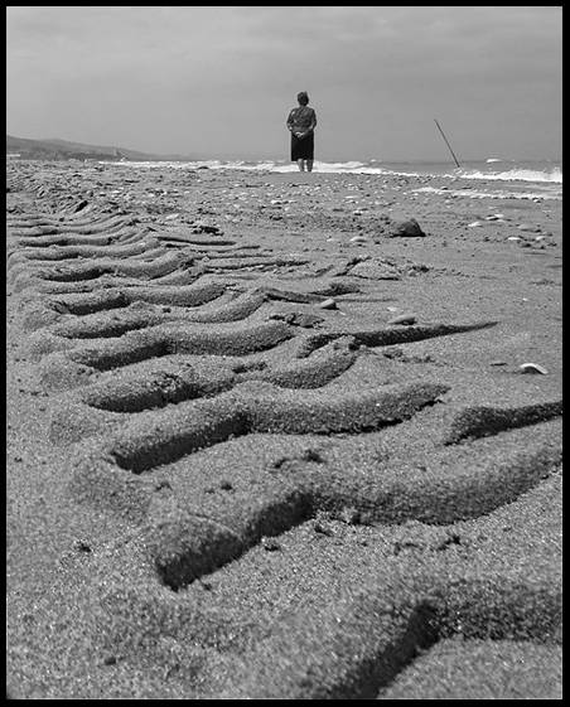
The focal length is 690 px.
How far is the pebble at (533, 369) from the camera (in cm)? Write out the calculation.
Endpoints: (518, 369), (547, 371)
True size ~ 9.1 cm
Apparent size = sqrt((547 - 518)**2 + (371 - 369)**2) = 29 px
Distance from the camera = focal length * true size / apparent size = 690 * 9.1 / 29 = 216.5 cm
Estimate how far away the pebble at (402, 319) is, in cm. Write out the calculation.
Endpoints: (389, 321), (416, 321)
True size ~ 10.3 cm
Apparent size = 416 - 389 = 27 px
Distance from the camera = focal length * true size / apparent size = 690 * 10.3 / 27 = 263.2 cm
